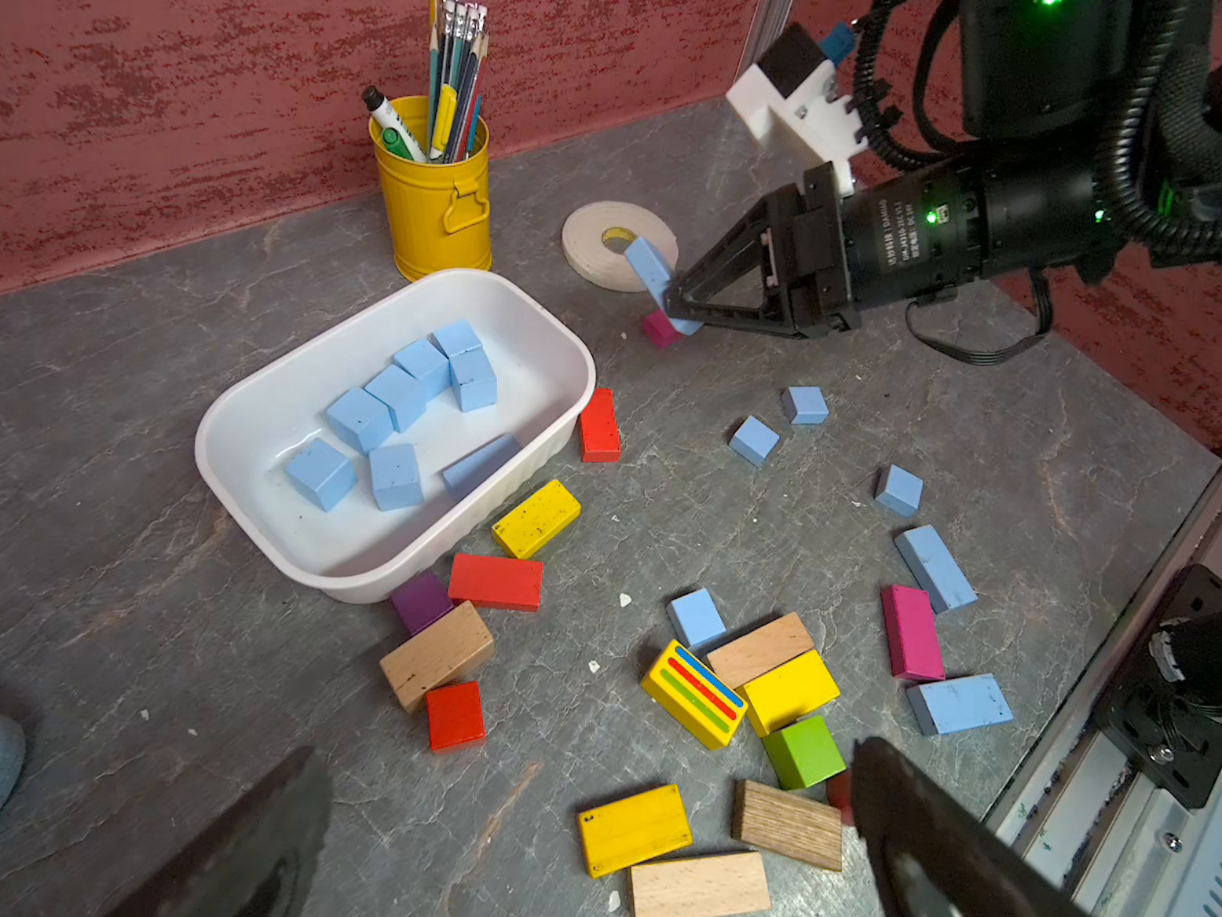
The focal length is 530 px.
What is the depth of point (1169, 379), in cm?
57.5
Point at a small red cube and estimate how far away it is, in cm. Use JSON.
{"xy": [458, 728], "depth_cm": 29.3}
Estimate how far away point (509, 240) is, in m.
0.54
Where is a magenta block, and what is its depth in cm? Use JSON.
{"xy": [908, 603], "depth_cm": 38.3}
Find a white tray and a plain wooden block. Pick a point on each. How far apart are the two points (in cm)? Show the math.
White tray: at (353, 552), depth ~ 36.0 cm
Plain wooden block: at (693, 889), depth ~ 28.4 cm
Gap across the image ~ 26.8 cm
Depth gap = 36.0 - 28.4 = 7.6 cm
Total distance = sqrt(gap across the image**2 + depth gap**2) = sqrt(26.8**2 + 7.6**2) = 27.9 cm
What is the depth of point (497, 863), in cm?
28.9
